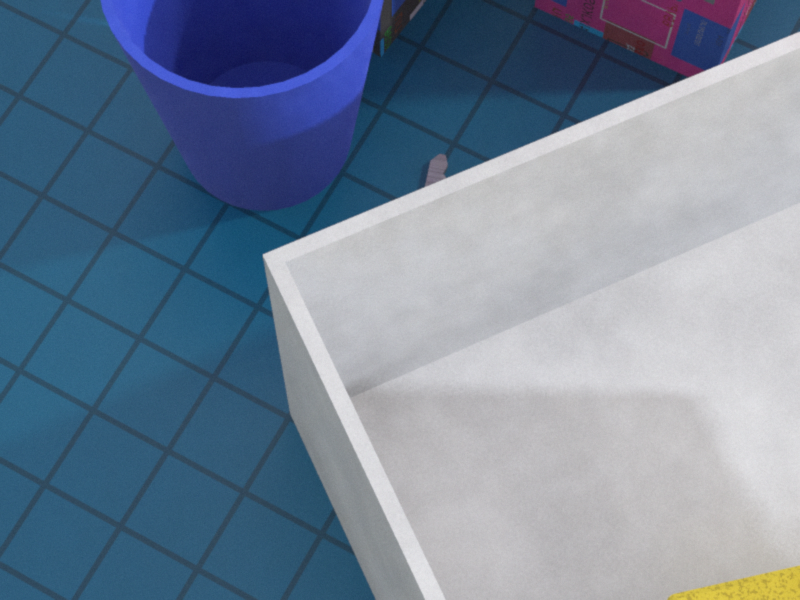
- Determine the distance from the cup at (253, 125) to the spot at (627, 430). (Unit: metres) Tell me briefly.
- I get 0.147 meters.
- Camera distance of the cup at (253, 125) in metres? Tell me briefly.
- About 0.471 meters from the camera.
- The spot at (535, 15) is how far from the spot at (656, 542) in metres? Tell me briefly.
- 0.185 meters
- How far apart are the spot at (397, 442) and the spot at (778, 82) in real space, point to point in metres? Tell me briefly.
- ~0.157 meters
